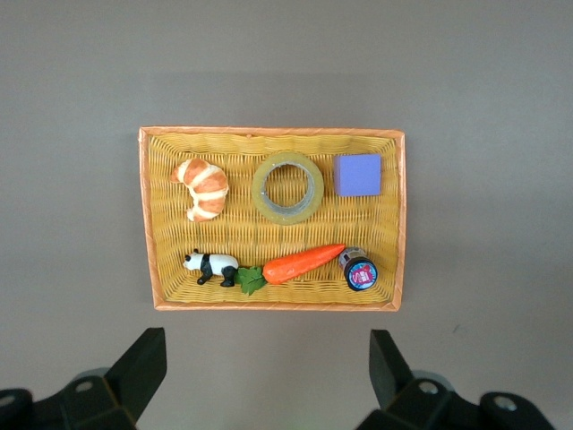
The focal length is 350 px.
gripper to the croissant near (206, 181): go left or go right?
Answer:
left
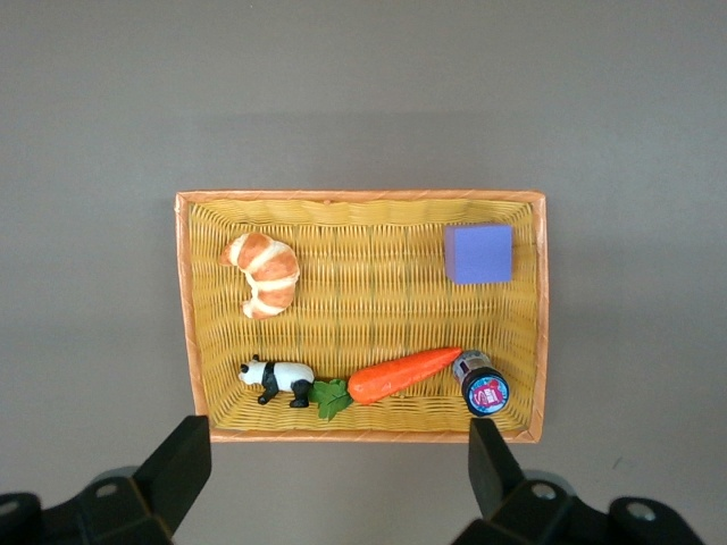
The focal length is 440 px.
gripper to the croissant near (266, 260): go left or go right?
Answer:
left
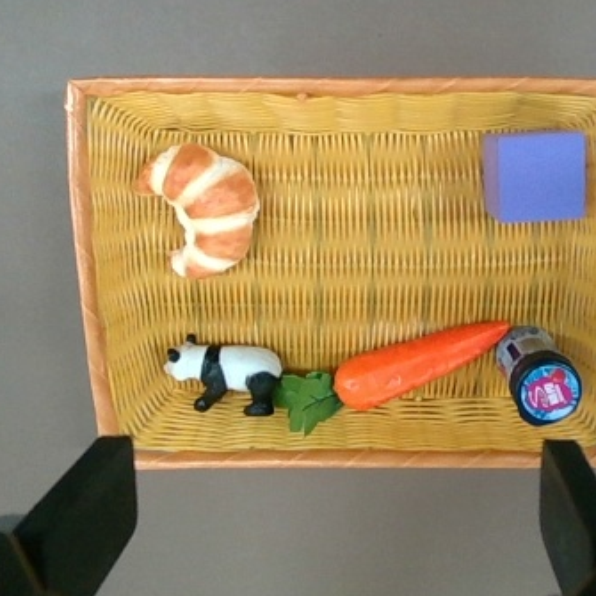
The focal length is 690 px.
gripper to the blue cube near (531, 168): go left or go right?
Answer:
right
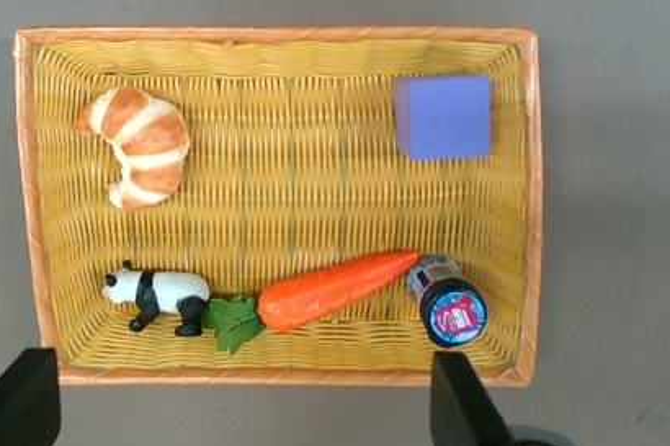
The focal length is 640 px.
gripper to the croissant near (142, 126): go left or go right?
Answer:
left
